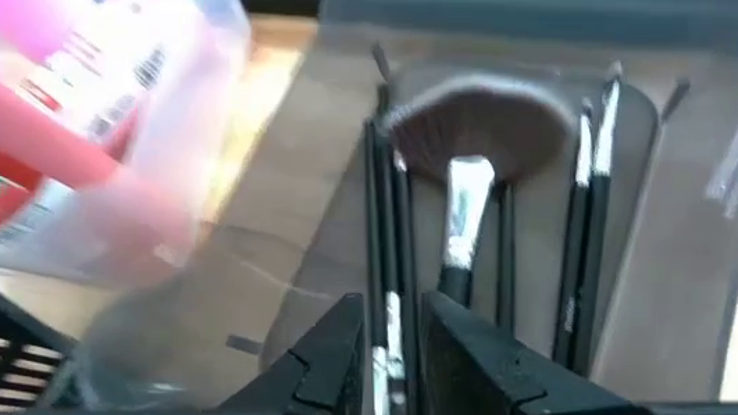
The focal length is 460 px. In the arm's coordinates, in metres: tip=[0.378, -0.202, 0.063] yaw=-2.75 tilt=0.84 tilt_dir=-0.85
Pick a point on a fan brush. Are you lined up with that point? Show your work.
Fan brush: pixel (471, 147)
Going straight down, the gripper lands at: (449, 363)
Gap right in the picture ≈ 0.018 m
Gap up in the picture ≈ 0.089 m
Picture right, in the arm's axes = (cos(yaw), sin(yaw)) = (cos(-2.75), sin(-2.75)) = (-0.924, -0.382)
Picture up, in the arm's axes = (-sin(yaw), cos(yaw)) = (0.382, -0.924)
Move = gap right * picture right + gap up * picture up = 0.018 * (-0.924, -0.382) + 0.089 * (0.382, -0.924) = (0.017, -0.089) m
Target = tip + move = (0.378, -0.202) + (0.017, -0.089) = (0.395, -0.291) m
Distance to move = sqrt(0.017^2 + (-0.089)^2) = 0.091 m
Lined up (within 0.02 m)? 0.091 >= 0.02, so no
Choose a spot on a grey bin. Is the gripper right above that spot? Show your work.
Grey bin: pixel (638, 257)
Going straight down, the gripper lands at: (449, 363)
Gap right in the picture ≈ 0.072 m
Gap up in the picture ≈ 0.034 m
Picture right, in the arm's axes = (cos(yaw), sin(yaw)) = (cos(-2.75), sin(-2.75)) = (-0.924, -0.382)
Picture up, in the arm's axes = (-sin(yaw), cos(yaw)) = (0.382, -0.924)
Move = gap right * picture right + gap up * picture up = 0.072 * (-0.924, -0.382) + 0.034 * (0.382, -0.924) = (-0.054, -0.059) m
Target = tip + move = (0.378, -0.202) + (-0.054, -0.059) = (0.324, -0.261) m
Distance to move = sqrt((-0.054)^2 + (-0.059)^2) = 0.080 m
Lined up (within 0.02 m)? 0.080 >= 0.02, so no
